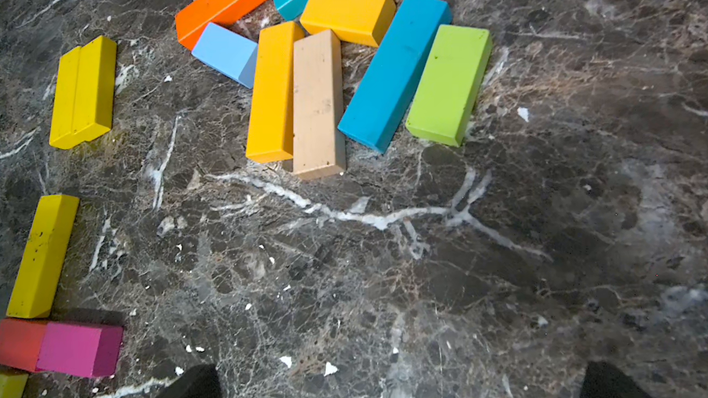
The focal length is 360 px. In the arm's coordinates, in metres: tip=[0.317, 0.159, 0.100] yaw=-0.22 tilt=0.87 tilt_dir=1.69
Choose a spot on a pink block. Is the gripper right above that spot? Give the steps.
Pink block: at (78, 347)
Where the gripper would land: (464, 349)
Offset right in the picture: about -0.258 m
Offset up in the picture: about -0.007 m
Picture right, in the arm's axes = (cos(yaw), sin(yaw)) = (cos(-0.22), sin(-0.22)) = (0.976, -0.218)
Picture up, in the arm's axes = (-sin(yaw), cos(yaw)) = (0.218, 0.976)
Move = offset right * picture right + offset up * picture up = -0.258 * (0.976, -0.218) + (-0.007) * (0.218, 0.976) = (-0.253, 0.049) m
Goal = tip + move = (0.317, 0.159) + (-0.253, 0.049) = (0.064, 0.208) m
Distance to move = sqrt((-0.253)^2 + 0.049^2) = 0.258 m
Lined up (within 0.02 m)? 0.258 >= 0.02, so no
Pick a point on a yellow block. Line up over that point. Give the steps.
Yellow block: at (57, 207)
Where the gripper would land: (464, 349)
Offset right in the picture: about -0.322 m
Offset up in the picture: about 0.087 m
Picture right, in the arm's axes = (cos(yaw), sin(yaw)) = (cos(-0.22), sin(-0.22)) = (0.976, -0.218)
Picture up, in the arm's axes = (-sin(yaw), cos(yaw)) = (0.218, 0.976)
Move = offset right * picture right + offset up * picture up = -0.322 * (0.976, -0.218) + 0.087 * (0.218, 0.976) = (-0.295, 0.155) m
Goal = tip + move = (0.317, 0.159) + (-0.295, 0.155) = (0.022, 0.314) m
Distance to move = sqrt((-0.295)^2 + 0.155^2) = 0.333 m
Lined up already (within 0.02 m)? 0.333 >= 0.02, so no
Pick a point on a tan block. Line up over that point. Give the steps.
Tan block: at (320, 153)
Where the gripper would land: (464, 349)
Offset right in the picture: about -0.077 m
Offset up in the picture: about 0.098 m
Picture right, in the arm's axes = (cos(yaw), sin(yaw)) = (cos(-0.22), sin(-0.22)) = (0.976, -0.218)
Picture up, in the arm's axes = (-sin(yaw), cos(yaw)) = (0.218, 0.976)
Move = offset right * picture right + offset up * picture up = -0.077 * (0.976, -0.218) + 0.098 * (0.218, 0.976) = (-0.054, 0.112) m
Goal = tip + move = (0.317, 0.159) + (-0.054, 0.112) = (0.263, 0.271) m
Distance to move = sqrt((-0.054)^2 + 0.112^2) = 0.124 m
Lined up already (within 0.02 m)? 0.124 >= 0.02, so no
